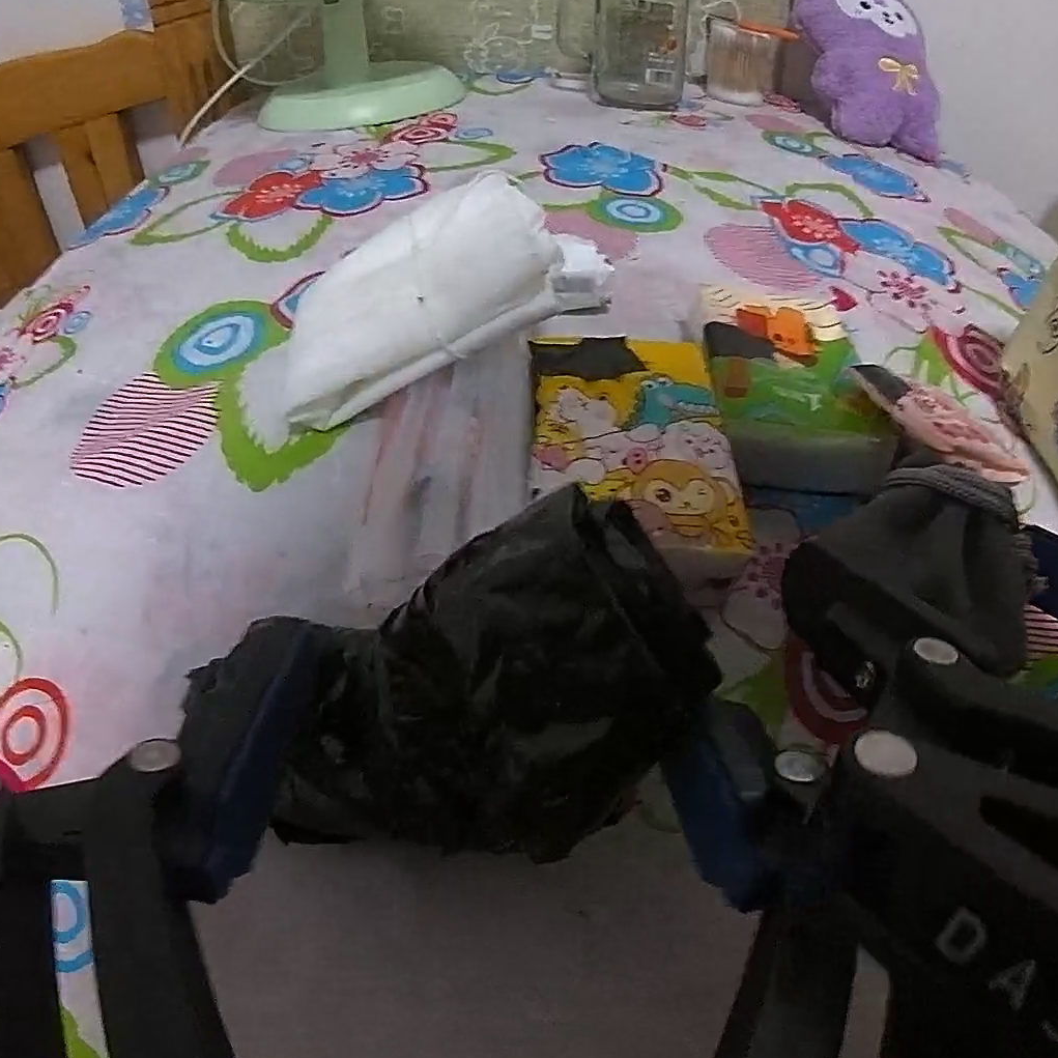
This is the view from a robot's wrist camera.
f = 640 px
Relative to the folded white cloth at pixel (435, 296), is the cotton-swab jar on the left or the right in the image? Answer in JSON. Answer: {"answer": "right"}
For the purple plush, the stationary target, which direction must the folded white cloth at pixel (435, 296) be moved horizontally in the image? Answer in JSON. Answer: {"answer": "right"}
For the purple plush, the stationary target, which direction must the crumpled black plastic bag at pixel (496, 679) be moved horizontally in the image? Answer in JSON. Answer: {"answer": "right"}
